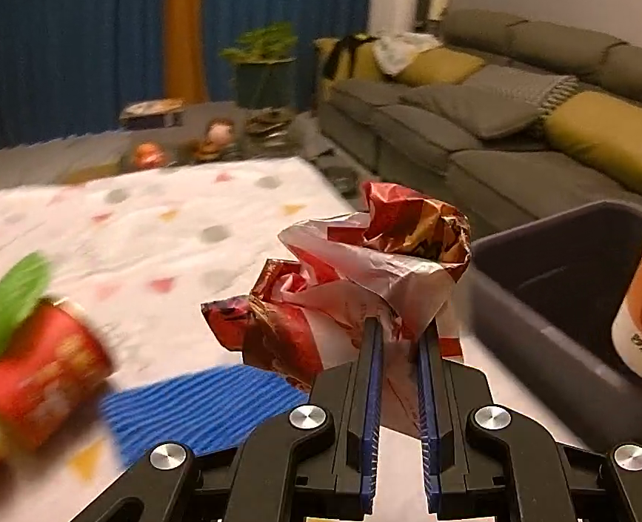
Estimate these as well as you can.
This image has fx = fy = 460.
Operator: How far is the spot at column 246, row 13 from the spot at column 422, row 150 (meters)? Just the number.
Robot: 1.977
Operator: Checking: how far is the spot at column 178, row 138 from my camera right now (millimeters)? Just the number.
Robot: 1469
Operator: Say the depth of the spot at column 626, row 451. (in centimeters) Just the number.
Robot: 6.0
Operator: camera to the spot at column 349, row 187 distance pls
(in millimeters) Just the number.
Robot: 1133
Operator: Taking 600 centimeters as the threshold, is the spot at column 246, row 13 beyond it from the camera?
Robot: No
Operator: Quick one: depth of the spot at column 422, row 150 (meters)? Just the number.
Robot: 1.714
